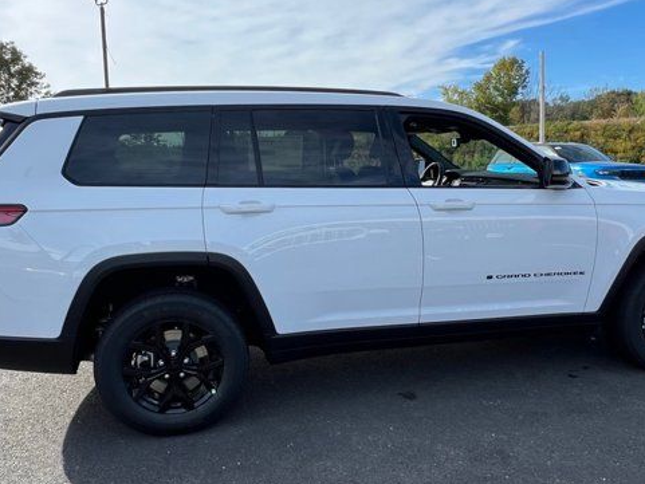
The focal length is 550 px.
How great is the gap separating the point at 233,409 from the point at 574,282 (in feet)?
7.63

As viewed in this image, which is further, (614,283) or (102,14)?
(102,14)

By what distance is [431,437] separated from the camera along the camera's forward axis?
300 cm

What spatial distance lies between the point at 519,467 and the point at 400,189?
1620 millimetres

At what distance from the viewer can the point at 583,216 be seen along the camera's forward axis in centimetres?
351

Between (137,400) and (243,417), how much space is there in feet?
2.06

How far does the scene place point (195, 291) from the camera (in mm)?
3140

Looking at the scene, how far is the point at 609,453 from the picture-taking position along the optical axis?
2.77 metres

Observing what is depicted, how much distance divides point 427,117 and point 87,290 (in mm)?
2248

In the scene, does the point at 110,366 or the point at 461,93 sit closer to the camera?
the point at 110,366

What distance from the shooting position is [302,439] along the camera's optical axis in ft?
9.99

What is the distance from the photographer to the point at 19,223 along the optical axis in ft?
9.28

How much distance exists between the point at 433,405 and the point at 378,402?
1.12 ft

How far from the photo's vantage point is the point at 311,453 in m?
2.89

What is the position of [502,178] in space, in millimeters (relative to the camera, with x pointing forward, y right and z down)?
(3629, 1185, -415)

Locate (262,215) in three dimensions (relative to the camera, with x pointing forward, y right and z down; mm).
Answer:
(3047, -329, -146)

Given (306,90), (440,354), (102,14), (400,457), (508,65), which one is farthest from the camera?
(508,65)

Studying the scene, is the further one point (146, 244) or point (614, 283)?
point (614, 283)

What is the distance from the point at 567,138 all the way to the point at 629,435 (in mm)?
23098

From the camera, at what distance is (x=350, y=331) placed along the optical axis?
3274 mm

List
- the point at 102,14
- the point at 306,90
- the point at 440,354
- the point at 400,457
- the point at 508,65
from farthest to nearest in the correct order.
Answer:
the point at 508,65, the point at 102,14, the point at 440,354, the point at 306,90, the point at 400,457

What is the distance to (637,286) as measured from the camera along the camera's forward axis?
3.70 metres

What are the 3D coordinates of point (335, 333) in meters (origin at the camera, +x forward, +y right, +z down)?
(3.26, 0.08, 0.54)
